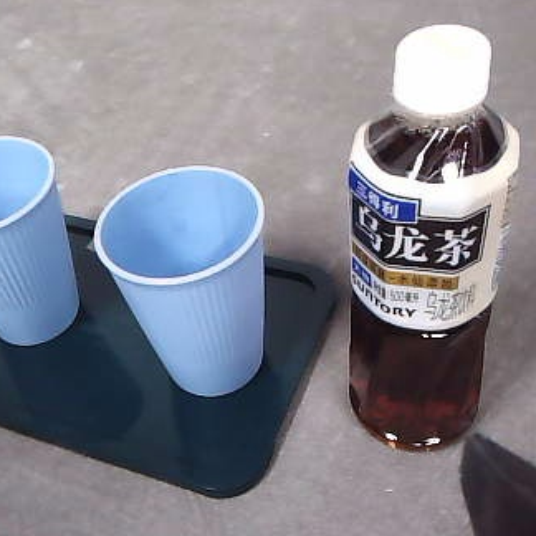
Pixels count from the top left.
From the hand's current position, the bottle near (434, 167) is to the right.
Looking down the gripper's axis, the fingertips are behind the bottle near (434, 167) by 14.6 cm.
